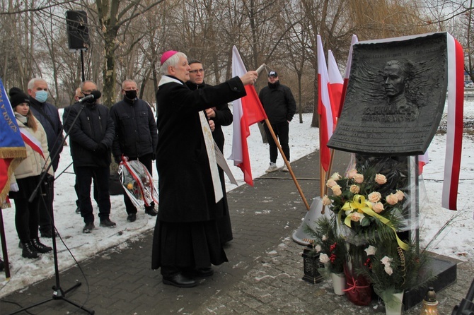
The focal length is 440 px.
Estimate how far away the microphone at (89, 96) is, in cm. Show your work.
Opposite edges: (80, 102), (99, 90)
True size across the view: about 18.3 cm
Size in pixels = sqrt((99 - 80)^2 + (102 - 90)^2) = 22 px
Distance = focal length * true size / size in pixels = 440 * 18.3 / 22 = 366.0 cm
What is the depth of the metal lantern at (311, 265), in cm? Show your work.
Opposite edges: (307, 246), (314, 284)
True size across the view: about 33.2 cm
Size in pixels = sqrt((314 - 307)^2 + (284 - 246)^2) = 39 px
Distance = focal length * true size / size in pixels = 440 * 33.2 / 39 = 374.6 cm
